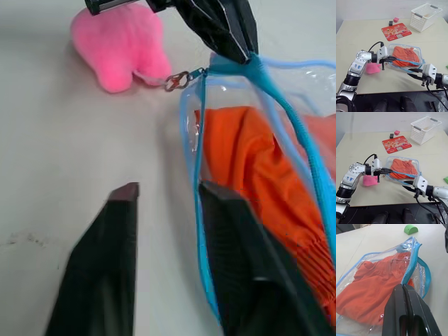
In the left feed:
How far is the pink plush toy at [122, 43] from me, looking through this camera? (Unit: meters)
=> 0.241
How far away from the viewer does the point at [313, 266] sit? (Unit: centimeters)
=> 16.6
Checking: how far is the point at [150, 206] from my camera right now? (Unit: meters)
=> 0.197
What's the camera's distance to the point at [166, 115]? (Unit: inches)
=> 10.0
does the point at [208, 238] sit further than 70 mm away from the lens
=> Yes
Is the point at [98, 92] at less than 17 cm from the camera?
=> No
